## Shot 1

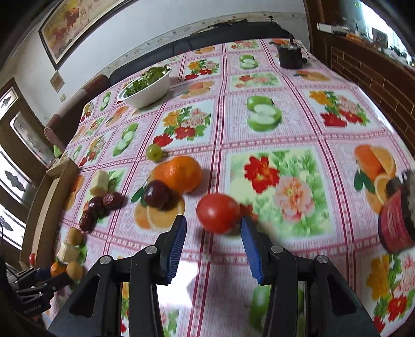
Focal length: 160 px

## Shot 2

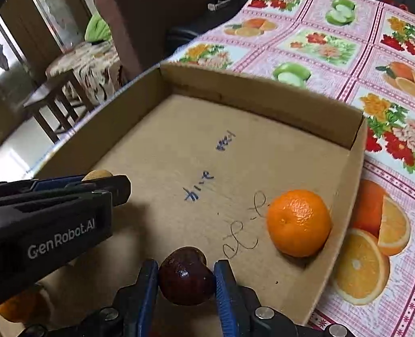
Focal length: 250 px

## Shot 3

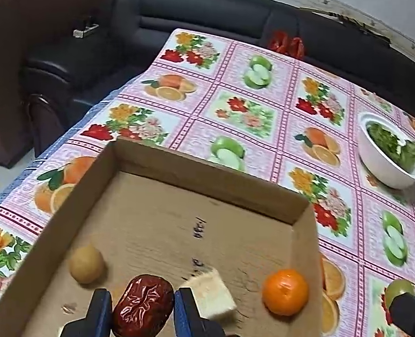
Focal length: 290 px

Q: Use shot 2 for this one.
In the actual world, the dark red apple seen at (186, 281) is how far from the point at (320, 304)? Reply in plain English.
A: As the crow flies, the dark red apple seen at (186, 281) to the point at (320, 304) is 0.079 m.
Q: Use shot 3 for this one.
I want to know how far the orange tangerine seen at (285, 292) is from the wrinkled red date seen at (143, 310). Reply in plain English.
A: The vector from the orange tangerine seen at (285, 292) to the wrinkled red date seen at (143, 310) has a length of 0.132 m.
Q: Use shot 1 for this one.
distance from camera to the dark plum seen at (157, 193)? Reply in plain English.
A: Looking through the camera, the dark plum seen at (157, 193) is about 0.148 m away.
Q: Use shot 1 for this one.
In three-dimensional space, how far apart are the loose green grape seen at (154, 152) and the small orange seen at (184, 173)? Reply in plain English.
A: The direct distance between the loose green grape seen at (154, 152) and the small orange seen at (184, 173) works out to 0.077 m.
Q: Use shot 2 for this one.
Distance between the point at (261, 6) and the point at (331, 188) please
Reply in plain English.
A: Measured point to point, the point at (261, 6) and the point at (331, 188) are 0.387 m apart.
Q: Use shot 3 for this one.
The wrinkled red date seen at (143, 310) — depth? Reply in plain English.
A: The estimated depth of the wrinkled red date seen at (143, 310) from the camera is 0.102 m.
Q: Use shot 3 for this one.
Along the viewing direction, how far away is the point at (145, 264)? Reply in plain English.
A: The point at (145, 264) lies at roughly 0.217 m from the camera.
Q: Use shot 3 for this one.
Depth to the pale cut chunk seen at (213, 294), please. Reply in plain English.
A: The z-distance from the camera to the pale cut chunk seen at (213, 294) is 0.183 m.
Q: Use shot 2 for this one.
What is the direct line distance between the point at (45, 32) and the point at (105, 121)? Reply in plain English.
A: The distance separating the point at (45, 32) and the point at (105, 121) is roughly 3.023 m.
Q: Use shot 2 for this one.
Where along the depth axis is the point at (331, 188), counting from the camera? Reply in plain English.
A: Along the camera's viewing axis, the point at (331, 188) is 0.158 m out.
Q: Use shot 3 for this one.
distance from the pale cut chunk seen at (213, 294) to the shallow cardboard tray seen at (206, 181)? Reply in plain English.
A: The vector from the pale cut chunk seen at (213, 294) to the shallow cardboard tray seen at (206, 181) has a length of 0.122 m.
